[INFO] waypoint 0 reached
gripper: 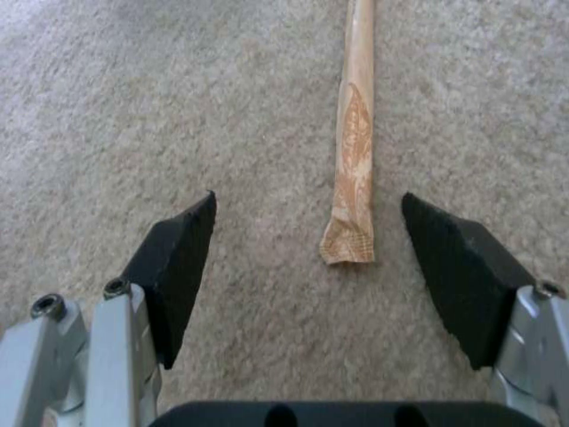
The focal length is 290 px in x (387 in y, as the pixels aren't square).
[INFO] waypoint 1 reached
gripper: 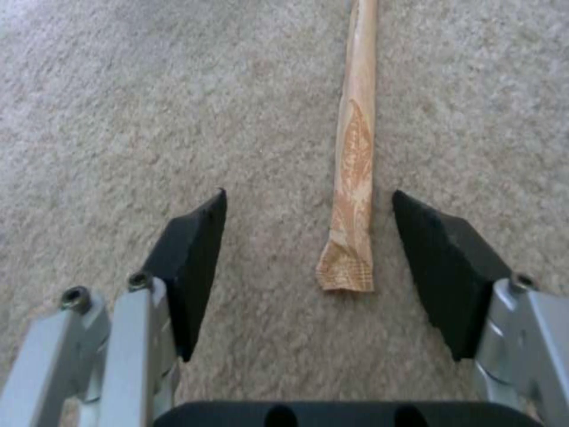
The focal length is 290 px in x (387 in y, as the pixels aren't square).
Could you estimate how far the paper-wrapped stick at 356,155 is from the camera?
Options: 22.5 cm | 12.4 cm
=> 12.4 cm
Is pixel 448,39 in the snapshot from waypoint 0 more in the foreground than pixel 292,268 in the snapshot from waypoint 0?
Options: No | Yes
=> No
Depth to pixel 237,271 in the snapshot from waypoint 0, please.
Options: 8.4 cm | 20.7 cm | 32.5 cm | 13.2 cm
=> 13.2 cm
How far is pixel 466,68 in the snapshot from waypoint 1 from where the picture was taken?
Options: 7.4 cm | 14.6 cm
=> 14.6 cm
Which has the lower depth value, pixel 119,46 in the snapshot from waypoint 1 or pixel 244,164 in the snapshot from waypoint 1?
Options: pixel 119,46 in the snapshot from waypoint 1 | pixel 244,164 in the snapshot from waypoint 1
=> pixel 244,164 in the snapshot from waypoint 1
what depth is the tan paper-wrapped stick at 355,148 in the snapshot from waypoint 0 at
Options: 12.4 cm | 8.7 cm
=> 12.4 cm
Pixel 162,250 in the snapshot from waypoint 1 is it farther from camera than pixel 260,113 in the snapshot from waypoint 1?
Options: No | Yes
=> No
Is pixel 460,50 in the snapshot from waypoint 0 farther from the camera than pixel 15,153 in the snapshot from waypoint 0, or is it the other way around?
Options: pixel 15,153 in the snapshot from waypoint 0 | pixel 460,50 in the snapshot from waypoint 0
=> pixel 15,153 in the snapshot from waypoint 0
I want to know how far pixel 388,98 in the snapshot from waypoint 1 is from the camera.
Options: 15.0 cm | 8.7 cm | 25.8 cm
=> 15.0 cm
